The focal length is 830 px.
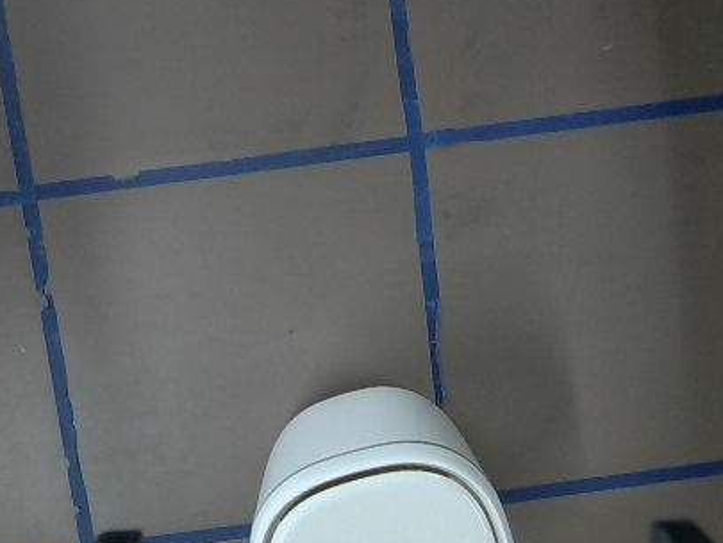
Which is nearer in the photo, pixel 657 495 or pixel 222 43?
pixel 222 43

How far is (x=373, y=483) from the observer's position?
15.80 inches

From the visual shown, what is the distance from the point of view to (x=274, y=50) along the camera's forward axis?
1.610 ft

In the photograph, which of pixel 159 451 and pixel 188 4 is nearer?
pixel 188 4

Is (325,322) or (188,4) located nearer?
(188,4)

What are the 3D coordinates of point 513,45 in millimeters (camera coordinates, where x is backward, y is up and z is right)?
(-498, 137, 92)

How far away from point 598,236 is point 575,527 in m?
0.20

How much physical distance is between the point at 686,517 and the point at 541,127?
278 millimetres

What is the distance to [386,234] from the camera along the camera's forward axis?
51.6cm

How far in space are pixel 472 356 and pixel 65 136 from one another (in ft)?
0.95

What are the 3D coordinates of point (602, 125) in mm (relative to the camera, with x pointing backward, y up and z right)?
(-510, 90, 148)

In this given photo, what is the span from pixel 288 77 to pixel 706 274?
29.1cm

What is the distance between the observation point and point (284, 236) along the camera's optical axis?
0.51 m

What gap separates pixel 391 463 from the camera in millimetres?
406

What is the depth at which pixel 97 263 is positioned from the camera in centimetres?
51.0

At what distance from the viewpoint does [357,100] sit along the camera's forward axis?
1.638ft

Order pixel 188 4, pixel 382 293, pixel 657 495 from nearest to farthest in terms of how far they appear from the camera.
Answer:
pixel 188 4
pixel 382 293
pixel 657 495

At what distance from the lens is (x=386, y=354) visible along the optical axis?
531 mm

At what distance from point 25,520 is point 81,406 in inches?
3.42

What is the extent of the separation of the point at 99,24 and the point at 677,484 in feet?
1.55

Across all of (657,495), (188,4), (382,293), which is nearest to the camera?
(188,4)

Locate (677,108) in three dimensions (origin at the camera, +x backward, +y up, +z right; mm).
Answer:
(-511, 101, 195)

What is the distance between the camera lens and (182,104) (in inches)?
19.45
